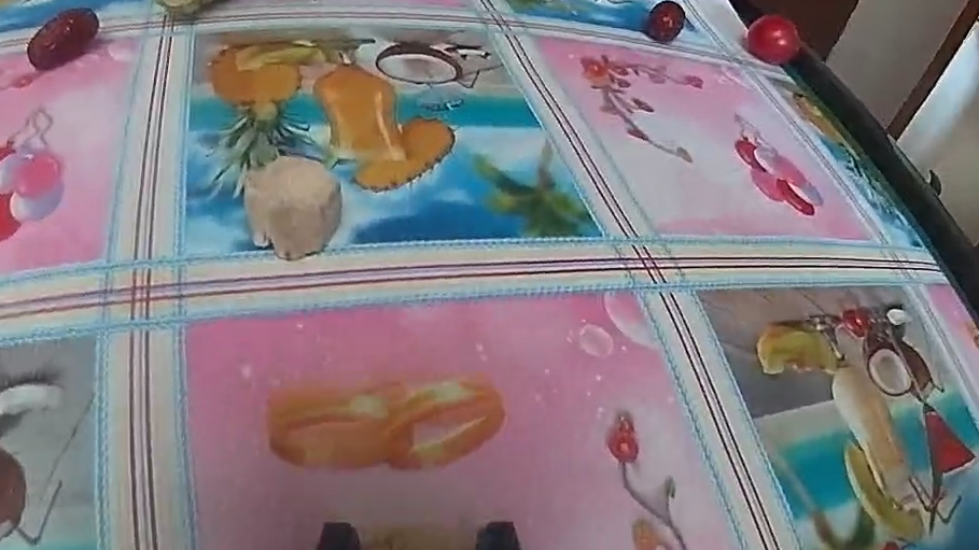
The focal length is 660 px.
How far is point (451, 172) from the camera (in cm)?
19.8
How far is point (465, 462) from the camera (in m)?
0.145
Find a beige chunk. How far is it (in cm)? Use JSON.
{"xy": [290, 196], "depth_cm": 15.6}
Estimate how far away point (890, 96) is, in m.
1.079
